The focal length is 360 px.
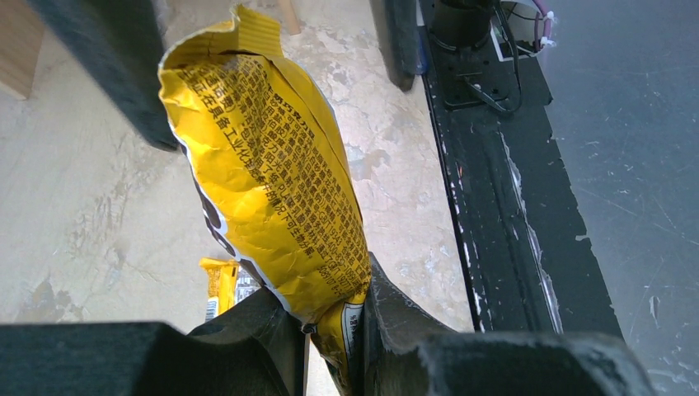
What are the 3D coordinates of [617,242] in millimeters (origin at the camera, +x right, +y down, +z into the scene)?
(235, 37, 313)

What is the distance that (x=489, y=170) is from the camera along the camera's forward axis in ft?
1.170

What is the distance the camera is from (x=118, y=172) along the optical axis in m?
0.417

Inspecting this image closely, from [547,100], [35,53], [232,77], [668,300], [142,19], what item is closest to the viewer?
[232,77]

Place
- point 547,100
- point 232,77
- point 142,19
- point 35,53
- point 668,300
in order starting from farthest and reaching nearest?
point 35,53 > point 547,100 > point 668,300 > point 142,19 > point 232,77

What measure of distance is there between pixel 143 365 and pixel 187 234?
0.380 metres

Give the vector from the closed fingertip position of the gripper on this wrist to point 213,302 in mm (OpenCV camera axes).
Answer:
(-121, 67, 173)

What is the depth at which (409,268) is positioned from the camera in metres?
0.335

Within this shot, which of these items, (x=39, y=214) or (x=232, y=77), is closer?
(x=232, y=77)

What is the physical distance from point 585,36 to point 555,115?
116 millimetres

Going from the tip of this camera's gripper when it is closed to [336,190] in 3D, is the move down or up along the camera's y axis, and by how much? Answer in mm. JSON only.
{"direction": "up", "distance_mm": 27}

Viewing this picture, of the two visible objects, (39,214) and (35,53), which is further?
(35,53)

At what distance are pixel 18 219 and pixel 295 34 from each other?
40.0 centimetres

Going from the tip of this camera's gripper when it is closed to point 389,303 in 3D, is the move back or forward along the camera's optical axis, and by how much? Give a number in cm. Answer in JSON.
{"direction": "back", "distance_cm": 5.8}

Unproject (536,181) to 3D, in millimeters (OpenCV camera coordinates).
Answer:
(177, -19, 343)

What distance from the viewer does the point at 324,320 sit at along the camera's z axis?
96mm

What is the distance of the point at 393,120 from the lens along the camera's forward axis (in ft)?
1.302

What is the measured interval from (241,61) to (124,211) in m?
0.410

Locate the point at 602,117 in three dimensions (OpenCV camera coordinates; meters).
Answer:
(0.254, -0.086, 0.360)

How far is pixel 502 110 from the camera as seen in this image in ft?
1.222

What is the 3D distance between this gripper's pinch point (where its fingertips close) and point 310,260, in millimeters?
69

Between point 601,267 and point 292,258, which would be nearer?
point 292,258

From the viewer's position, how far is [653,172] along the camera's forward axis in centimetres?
33.3

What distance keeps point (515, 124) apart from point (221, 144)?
368 mm

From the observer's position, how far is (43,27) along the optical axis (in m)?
0.532

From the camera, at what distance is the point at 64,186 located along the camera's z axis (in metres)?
0.419
